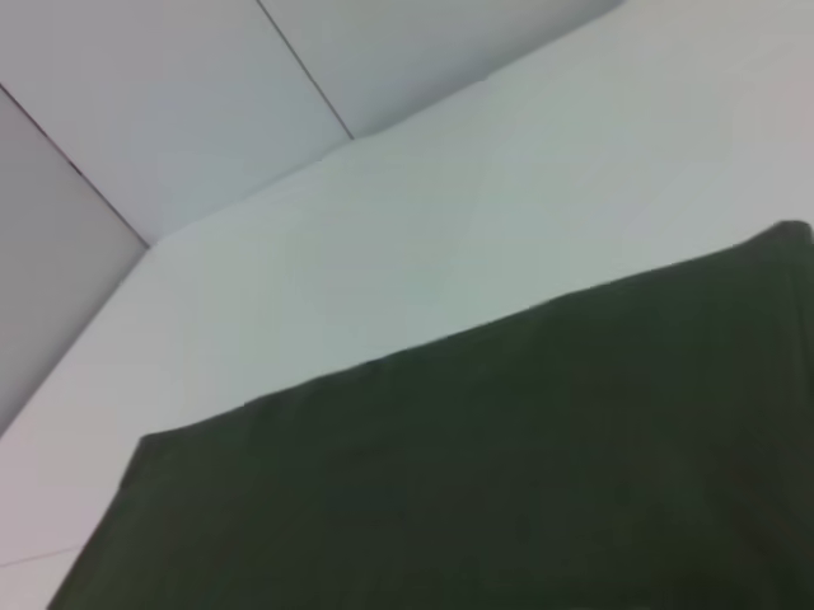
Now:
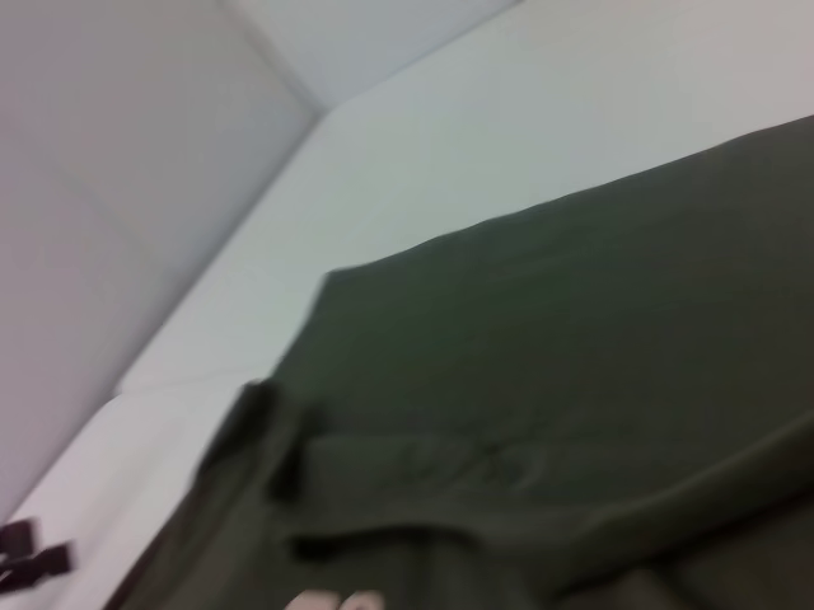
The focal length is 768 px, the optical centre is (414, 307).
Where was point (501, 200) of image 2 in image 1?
[330, 355]
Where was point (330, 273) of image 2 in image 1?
[144, 438]
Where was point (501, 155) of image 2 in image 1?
[329, 304]
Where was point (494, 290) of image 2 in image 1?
[323, 464]
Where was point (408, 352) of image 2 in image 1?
[230, 542]
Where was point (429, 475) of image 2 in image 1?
out of view
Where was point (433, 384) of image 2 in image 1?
[256, 585]
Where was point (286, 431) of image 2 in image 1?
out of view
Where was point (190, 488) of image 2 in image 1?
out of view
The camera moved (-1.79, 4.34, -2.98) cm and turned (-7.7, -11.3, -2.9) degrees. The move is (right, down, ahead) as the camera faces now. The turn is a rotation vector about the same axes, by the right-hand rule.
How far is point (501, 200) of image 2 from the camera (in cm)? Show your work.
In image 1: (330, 355)
Lens distortion: small
Without the rotation = (330, 355) rotated by (7.7, 11.3, 2.9) degrees = (482, 251)
Disparity in y = 251 - 200 = 51 px
Pixels from centre = 251 - 307 = -56 px
Depth = (focal length * move down - pixels from centre * move ahead) / disparity = (768 * 4.34 - (-56) * (-2.98)) / 51 = (3333.12 - 166.88) / 51 = 3166.24 / 51 = 62.1 cm
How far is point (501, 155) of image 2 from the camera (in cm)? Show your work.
In image 1: (329, 304)
Lens distortion: small
Without the rotation = (329, 304) rotated by (7.7, 11.3, 2.9) degrees = (484, 199)
Disparity in y = 199 - 155 = 44 px
Pixels from centre = 199 - 307 = -108 px
Depth = (focal length * move down - pixels from centre * move ahead) / disparity = (768 * 4.34 - (-108) * (-2.98)) / 44 = (3333.12 - 321.84) / 44 = 3011.28 / 44 = 68.4 cm
